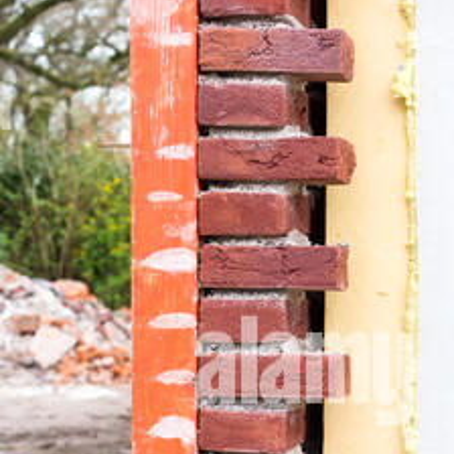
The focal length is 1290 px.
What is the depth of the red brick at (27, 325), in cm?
1184.4
